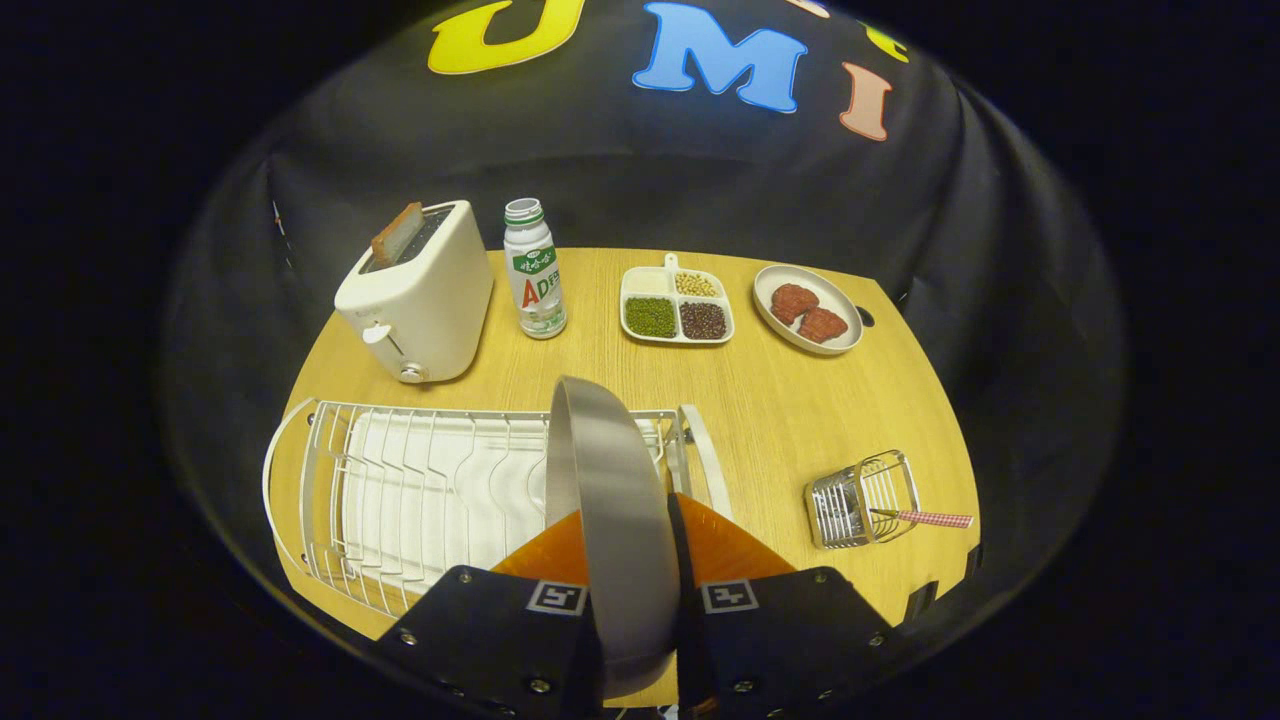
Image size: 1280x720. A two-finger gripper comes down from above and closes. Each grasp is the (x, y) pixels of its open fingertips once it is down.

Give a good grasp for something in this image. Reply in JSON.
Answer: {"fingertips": [[499, 247], [555, 215]]}

